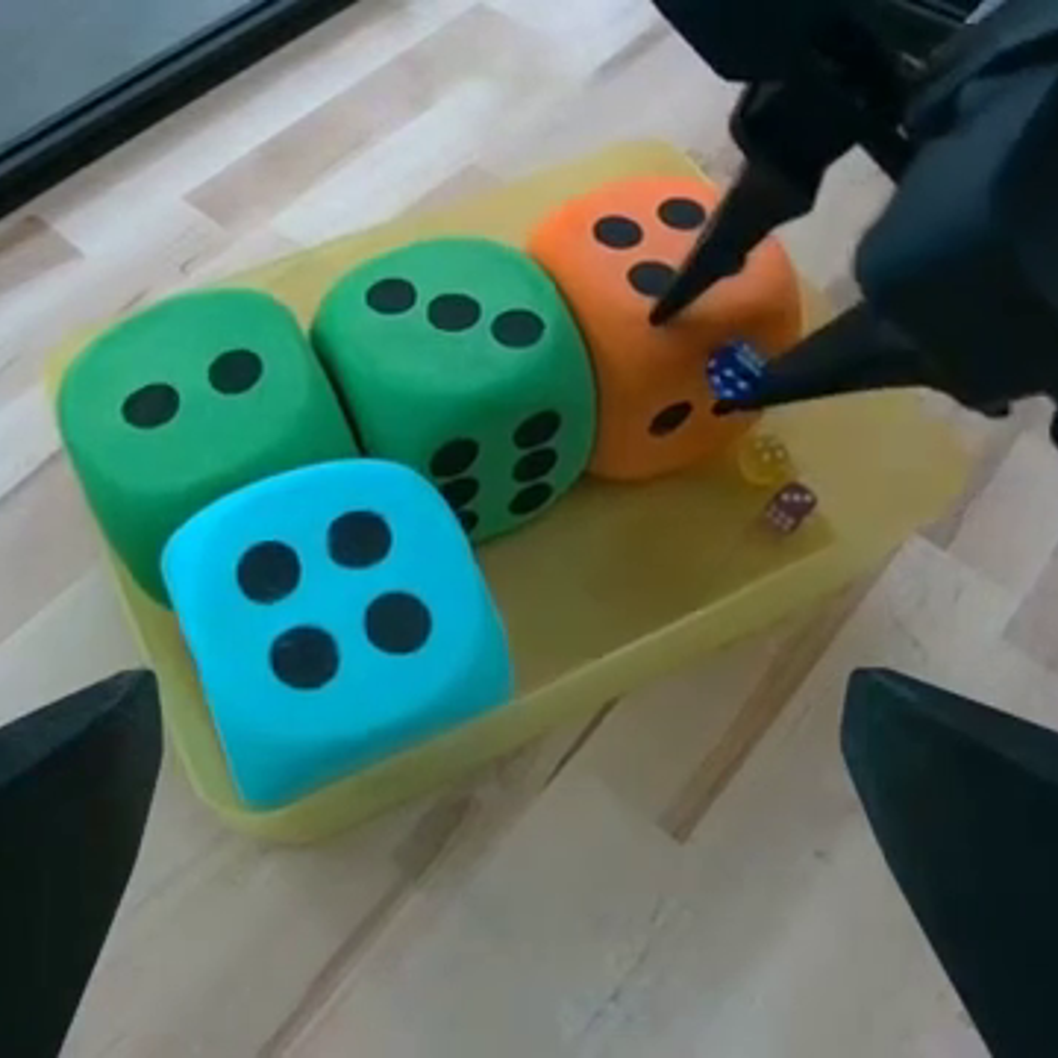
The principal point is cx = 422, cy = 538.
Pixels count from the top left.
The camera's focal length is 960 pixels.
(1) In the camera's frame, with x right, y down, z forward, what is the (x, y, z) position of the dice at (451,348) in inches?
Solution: [0.3, -2.3, 11.7]
